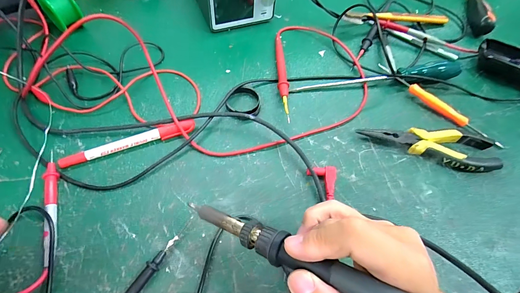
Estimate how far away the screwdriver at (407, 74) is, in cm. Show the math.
Edges: (289, 90), (461, 68)
Physical size parallel to the image plane: about 22.5 cm
Apparent size = sqrt((461 - 289)^2 + (90 - 68)^2) = 173 px
Focal length: about 280 px
Depth = focal length * physical size / apparent size = 280 * 22.5 / 173 = 36.4 cm
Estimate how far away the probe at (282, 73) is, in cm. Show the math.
Edges: (281, 35), (287, 118)
Physical size parallel to the image plane: about 10.7 cm
Apparent size = sqrt((287 - 281)^2 + (118 - 35)^2) = 83 px
Depth = focal length * physical size / apparent size = 280 * 10.7 / 83 = 36.1 cm
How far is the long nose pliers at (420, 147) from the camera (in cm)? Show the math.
Edges: (359, 129), (495, 170)
Physical size parallel to the image plane: about 16.2 cm
Apparent size = sqrt((495 - 359)^2 + (170 - 129)^2) = 142 px
Depth = focal length * physical size / apparent size = 280 * 16.2 / 142 = 31.9 cm
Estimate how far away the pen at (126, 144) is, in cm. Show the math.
Edges: (57, 163), (195, 123)
Physical size parallel to the image plane: about 15.4 cm
Apparent size = sqrt((195 - 57)^2 + (163 - 123)^2) = 144 px
Depth = focal length * physical size / apparent size = 280 * 15.4 / 144 = 29.9 cm
